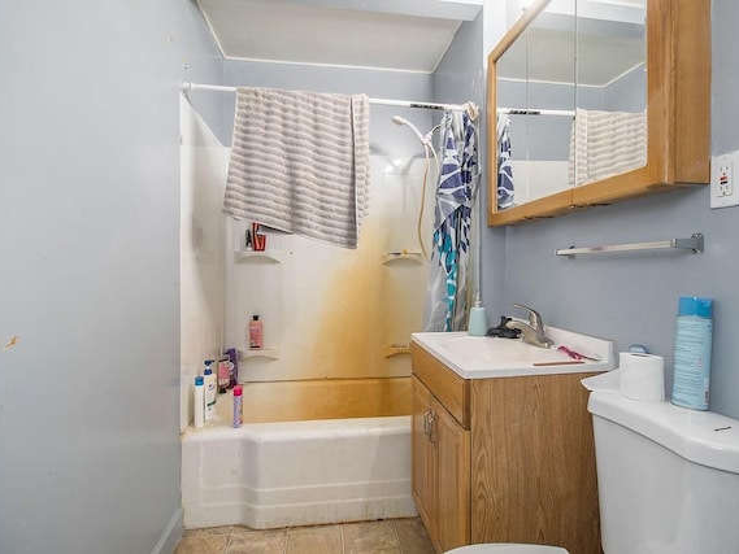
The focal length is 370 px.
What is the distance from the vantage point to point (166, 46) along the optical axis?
57.2 inches

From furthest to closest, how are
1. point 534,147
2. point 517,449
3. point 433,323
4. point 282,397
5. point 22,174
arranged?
point 282,397, point 433,323, point 534,147, point 517,449, point 22,174

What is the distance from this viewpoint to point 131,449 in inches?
46.3

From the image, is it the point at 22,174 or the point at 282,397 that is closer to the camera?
the point at 22,174

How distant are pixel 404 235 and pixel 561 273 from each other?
1.30 m

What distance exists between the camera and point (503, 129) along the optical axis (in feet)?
5.14

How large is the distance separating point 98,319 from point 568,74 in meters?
1.62

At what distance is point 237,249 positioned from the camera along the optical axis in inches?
93.1

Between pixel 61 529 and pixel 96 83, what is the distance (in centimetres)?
112

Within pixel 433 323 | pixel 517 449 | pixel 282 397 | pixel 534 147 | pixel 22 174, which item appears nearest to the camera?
pixel 22 174

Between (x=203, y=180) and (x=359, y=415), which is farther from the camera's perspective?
(x=359, y=415)

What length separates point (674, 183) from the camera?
83 cm

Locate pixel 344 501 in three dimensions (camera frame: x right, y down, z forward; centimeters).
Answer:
(-11, 101, 167)

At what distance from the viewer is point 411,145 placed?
2.50 meters

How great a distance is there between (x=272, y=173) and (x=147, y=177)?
0.50 meters

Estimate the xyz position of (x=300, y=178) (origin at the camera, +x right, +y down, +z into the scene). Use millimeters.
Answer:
(-307, -440, 1653)

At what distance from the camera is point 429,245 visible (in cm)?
253

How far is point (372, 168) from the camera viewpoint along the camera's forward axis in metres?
2.46

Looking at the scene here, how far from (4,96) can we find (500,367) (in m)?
1.29

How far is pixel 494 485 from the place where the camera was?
1.06 metres

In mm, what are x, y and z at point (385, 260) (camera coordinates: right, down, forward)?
(105, -113, 2496)

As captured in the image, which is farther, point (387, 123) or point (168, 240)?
point (387, 123)

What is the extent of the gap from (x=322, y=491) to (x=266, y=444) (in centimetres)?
33
